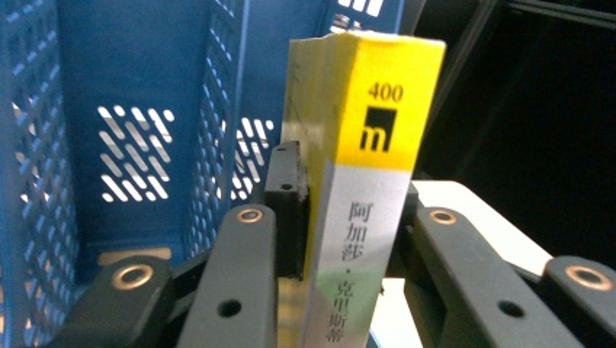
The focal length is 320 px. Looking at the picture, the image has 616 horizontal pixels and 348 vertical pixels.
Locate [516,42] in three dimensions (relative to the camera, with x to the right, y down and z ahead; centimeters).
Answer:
(82.8, -52.3, 124.1)

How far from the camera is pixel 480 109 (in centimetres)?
141.0

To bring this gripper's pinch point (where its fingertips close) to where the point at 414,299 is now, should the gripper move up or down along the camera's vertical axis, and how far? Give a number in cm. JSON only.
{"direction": "down", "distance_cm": 2.8}

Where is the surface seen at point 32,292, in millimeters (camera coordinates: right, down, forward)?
(-125, 54, 143)

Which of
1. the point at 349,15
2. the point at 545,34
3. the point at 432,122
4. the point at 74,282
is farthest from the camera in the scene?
the point at 432,122

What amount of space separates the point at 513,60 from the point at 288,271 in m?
1.52

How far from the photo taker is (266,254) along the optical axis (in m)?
0.06

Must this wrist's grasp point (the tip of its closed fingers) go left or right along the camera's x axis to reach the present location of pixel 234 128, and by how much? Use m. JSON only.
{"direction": "left", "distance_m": 0.044}

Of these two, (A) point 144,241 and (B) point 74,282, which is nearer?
(B) point 74,282

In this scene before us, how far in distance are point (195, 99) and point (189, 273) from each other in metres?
0.19

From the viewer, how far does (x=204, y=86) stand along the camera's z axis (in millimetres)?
216

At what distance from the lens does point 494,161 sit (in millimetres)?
1363

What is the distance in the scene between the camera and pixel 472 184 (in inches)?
57.45

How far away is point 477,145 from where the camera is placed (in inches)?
56.33

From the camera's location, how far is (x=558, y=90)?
113.2 cm

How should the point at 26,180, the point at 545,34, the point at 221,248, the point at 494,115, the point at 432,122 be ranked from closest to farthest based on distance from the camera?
the point at 221,248 < the point at 26,180 < the point at 545,34 < the point at 494,115 < the point at 432,122

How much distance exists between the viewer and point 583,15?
3.218 ft

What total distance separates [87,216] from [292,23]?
0.23 meters

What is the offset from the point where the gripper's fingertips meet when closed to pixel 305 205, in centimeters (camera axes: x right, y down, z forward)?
(-1.0, 0.7, -2.3)

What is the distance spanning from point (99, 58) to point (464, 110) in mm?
1561

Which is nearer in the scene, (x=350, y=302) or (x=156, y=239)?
(x=350, y=302)

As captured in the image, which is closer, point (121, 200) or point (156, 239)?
point (121, 200)

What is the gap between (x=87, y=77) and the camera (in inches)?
7.98

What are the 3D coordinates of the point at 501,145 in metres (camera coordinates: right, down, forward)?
(0.826, -0.122, 1.335)

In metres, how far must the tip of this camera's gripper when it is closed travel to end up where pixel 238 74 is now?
0.07

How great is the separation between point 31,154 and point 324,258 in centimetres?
14.3

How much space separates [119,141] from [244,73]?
10.7cm
